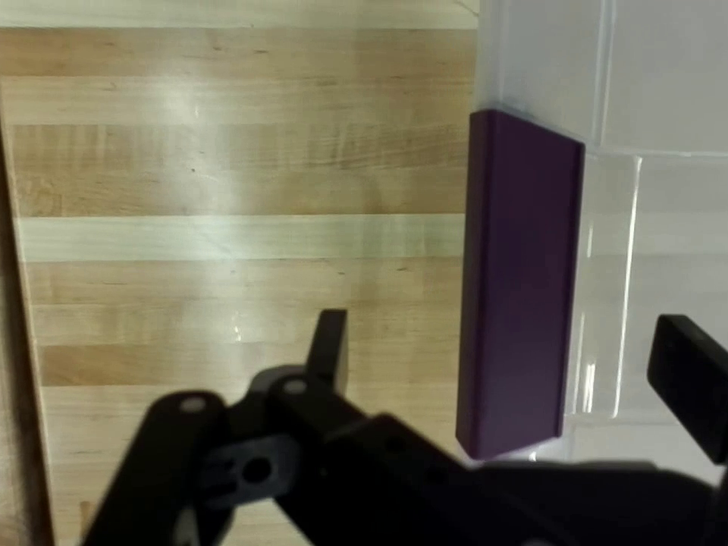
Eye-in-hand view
* **depth to point (365, 163):** 33 cm
* **point (72, 324) to point (365, 163) dist:** 20 cm
* **point (271, 82) to point (117, 92) straight line:** 9 cm
* **further back: point (468, 349) or point (117, 92):** point (117, 92)
* **farther item, point (462, 313) vs point (444, 301):** point (444, 301)
